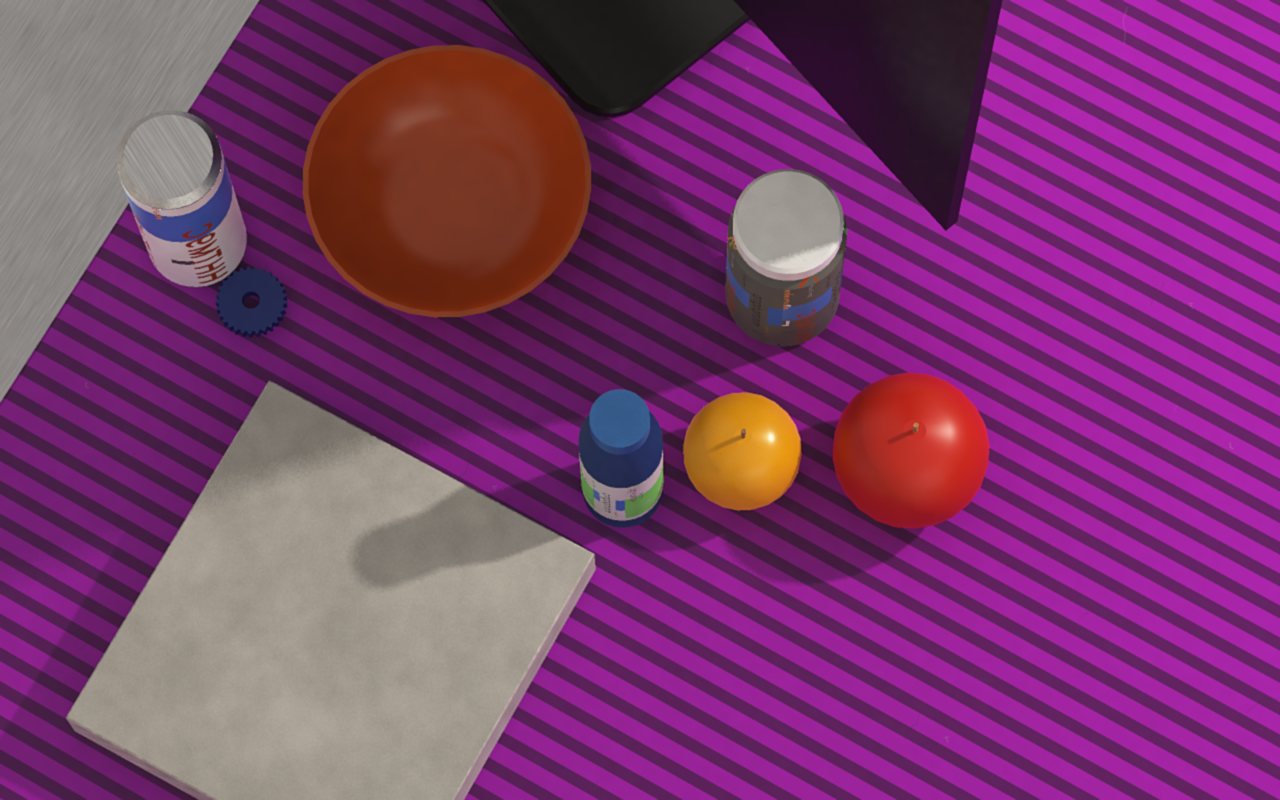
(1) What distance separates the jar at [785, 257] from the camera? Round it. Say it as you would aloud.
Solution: two hundred five centimetres
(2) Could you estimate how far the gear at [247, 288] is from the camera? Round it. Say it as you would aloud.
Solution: two hundred seventeen centimetres
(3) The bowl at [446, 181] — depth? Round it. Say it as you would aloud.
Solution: two hundred nineteen centimetres
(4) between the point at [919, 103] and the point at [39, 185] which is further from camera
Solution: the point at [39, 185]
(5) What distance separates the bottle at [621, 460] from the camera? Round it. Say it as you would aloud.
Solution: two hundred three centimetres
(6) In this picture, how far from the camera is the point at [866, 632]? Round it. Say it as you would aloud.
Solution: two hundred twelve centimetres
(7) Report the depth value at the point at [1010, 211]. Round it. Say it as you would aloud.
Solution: two hundred nineteen centimetres
